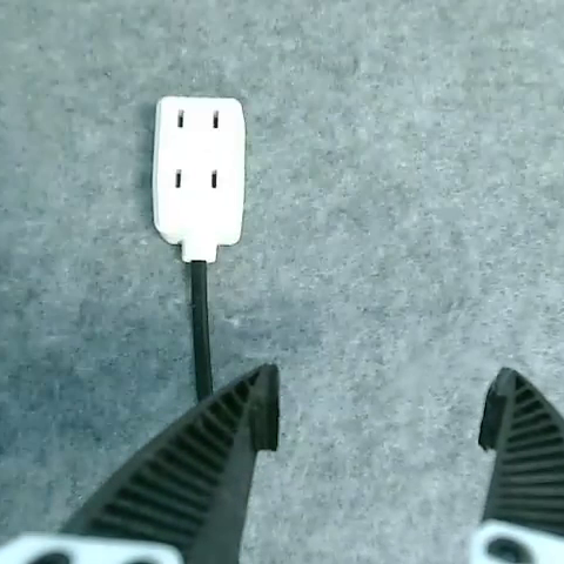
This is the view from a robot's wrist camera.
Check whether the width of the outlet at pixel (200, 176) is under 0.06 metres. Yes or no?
yes
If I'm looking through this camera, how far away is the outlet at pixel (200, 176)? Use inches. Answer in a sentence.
The outlet at pixel (200, 176) sits 7.0 inches from the camera.
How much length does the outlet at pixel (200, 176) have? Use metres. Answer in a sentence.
The estimated length of the outlet at pixel (200, 176) is 0.055 metres.
